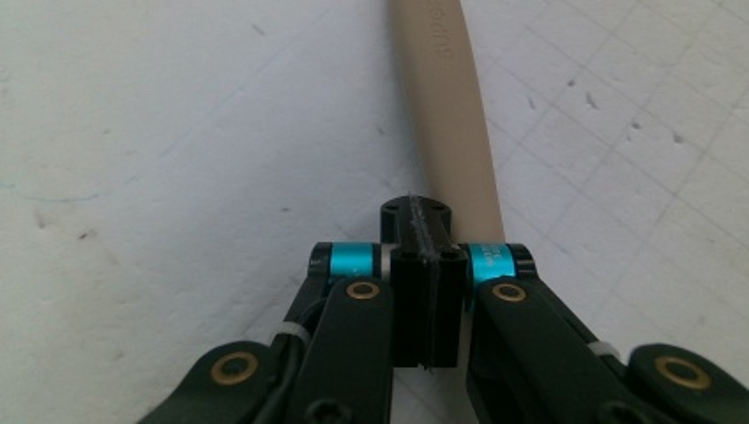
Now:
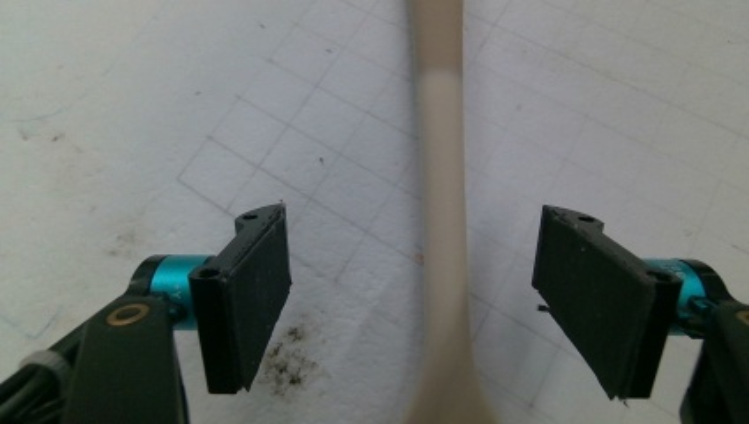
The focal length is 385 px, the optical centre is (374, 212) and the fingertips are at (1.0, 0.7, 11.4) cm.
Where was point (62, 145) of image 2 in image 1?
[91, 247]
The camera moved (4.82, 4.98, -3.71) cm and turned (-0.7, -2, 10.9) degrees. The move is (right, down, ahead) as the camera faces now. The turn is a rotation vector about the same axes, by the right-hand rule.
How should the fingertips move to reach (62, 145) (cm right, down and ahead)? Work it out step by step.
In image 1: (91, 247)
Lens distortion: small
Without the rotation = (91, 247) rotated by (0.7, 2, -10.9) degrees = (122, 292)
Shift in y = 292 − 145 = 147 px
Pixels from centre = 292 − 212 = 80 px
Depth = (focal length × move down − pixels from centre × move ahead) ÷ shift = (385 × 4.98 − 80 × (-3.71)) ÷ 147 = (1917.3 − (-296.8)) ÷ 147 = 2214.1 ÷ 147 = 15.1 cm
Right of the camera ≈ -12.4 cm
Down from the camera ≈ -2.6 cm
From the fingertips = (right, down, depth) − fingertips = (-12.4, -2.6, 15.1) − (1.0, 0.7, 11.4) = (-13.4, -3.3, 3.7) cm
Between the fingers? no
